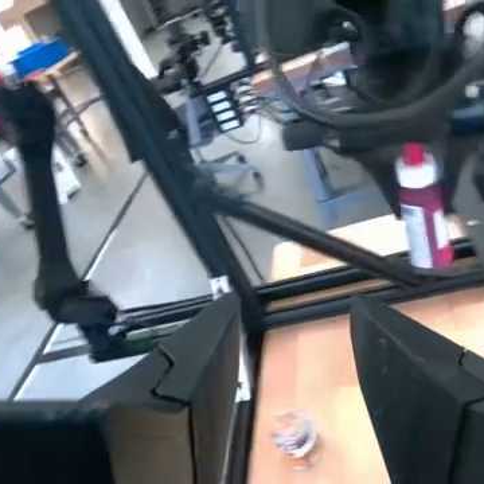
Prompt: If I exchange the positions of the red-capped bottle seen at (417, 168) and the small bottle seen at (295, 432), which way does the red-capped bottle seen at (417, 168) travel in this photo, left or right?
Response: left

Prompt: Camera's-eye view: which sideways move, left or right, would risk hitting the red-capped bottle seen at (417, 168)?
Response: right

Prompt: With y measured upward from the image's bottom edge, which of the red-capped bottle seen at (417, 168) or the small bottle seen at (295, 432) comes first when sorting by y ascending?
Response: the small bottle

